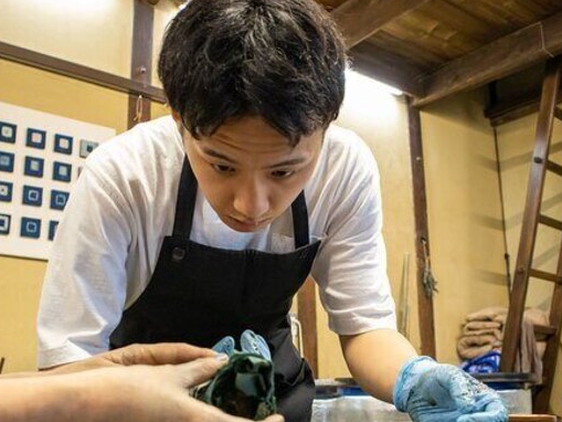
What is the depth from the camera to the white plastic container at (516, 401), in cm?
367.2
